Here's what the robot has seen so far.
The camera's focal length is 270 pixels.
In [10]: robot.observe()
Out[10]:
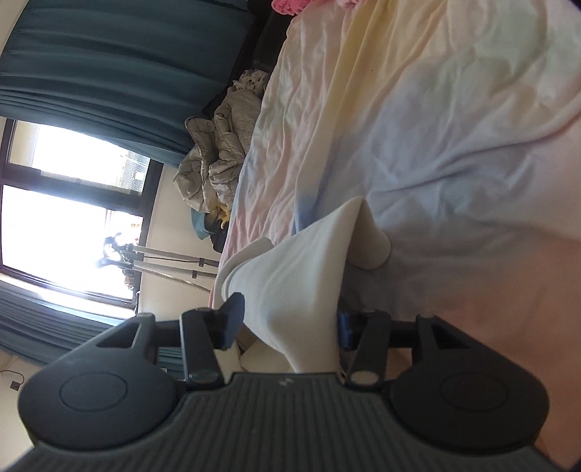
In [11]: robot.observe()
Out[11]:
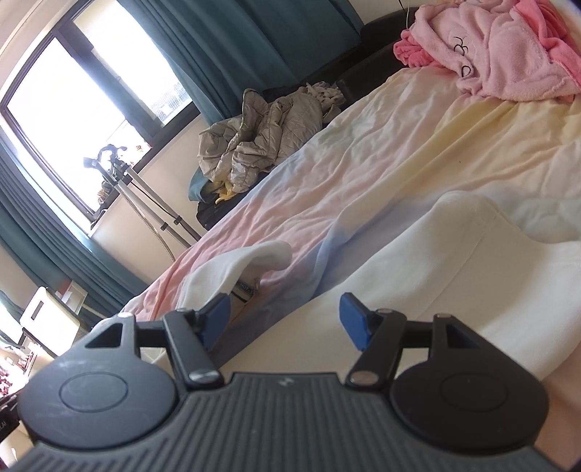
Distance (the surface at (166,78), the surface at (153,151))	49.6 cm.
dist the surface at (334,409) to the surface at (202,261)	49.0 cm.
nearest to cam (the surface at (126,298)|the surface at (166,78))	The surface at (166,78).
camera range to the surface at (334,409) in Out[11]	4.6 cm.
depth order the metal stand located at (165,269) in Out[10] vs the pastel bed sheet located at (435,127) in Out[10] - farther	The metal stand.
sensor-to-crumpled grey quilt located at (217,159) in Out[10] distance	119.1 cm.
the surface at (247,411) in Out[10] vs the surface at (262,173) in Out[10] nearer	The surface at (247,411) in Out[10].
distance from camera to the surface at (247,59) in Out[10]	142.4 cm.
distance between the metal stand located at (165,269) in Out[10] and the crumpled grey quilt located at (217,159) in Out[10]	71.4 cm.
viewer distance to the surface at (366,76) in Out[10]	30.6 cm.
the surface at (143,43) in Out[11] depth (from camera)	126.1 cm.
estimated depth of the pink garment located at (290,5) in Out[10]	53.7 cm.
